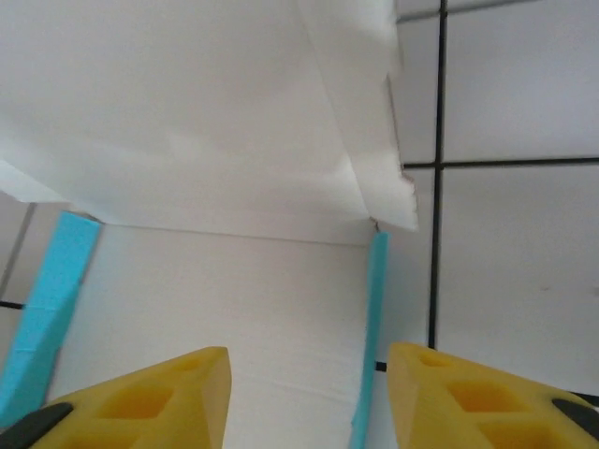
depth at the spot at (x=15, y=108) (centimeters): 13.7
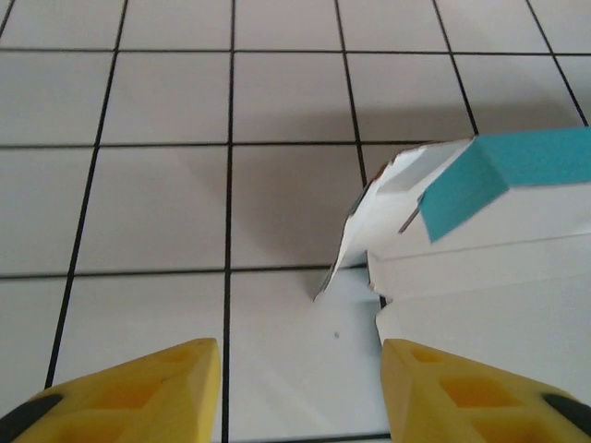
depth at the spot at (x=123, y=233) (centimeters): 24.5
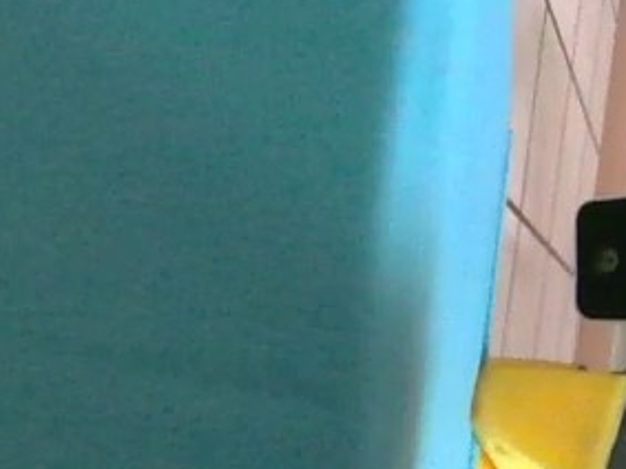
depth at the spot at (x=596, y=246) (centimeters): 31.4
